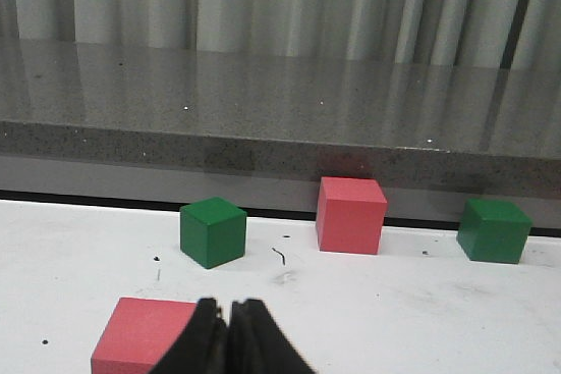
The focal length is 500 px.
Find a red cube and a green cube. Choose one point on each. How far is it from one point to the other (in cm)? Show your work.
Red cube: at (351, 208), depth: about 49.8 cm
Green cube: at (213, 223), depth: about 46.2 cm
Difference across the image: about 13.7 cm
Depth difference = 49.8 - 46.2 = 3.6 cm
Distance = sqrt(difference across the image^2 + depth difference^2) = sqrt(13.7^2 + 3.6^2) = 14.2 cm
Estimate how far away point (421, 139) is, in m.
0.576
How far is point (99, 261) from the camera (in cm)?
48.6
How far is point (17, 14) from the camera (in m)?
1.130
